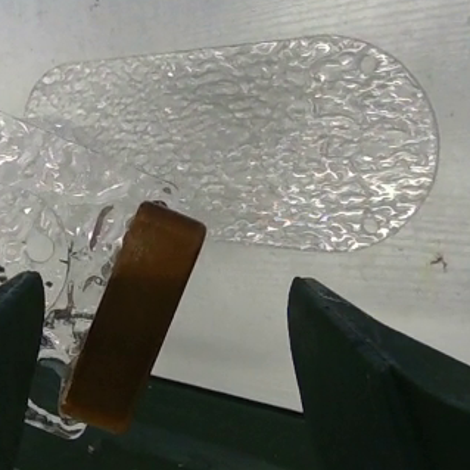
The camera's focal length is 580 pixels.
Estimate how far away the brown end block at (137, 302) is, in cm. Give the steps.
True span: about 5.7 cm
Edges: (90, 423), (174, 212)
Span in pixels = sqrt((174 - 90)^2 + (423 - 212)^2) = 227 px
Distance from the camera = focal length * true span / span in pixels = 580 * 5.7 / 227 = 14.6 cm
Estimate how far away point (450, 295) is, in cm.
29.5
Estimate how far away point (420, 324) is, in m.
0.307
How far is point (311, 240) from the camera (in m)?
0.332
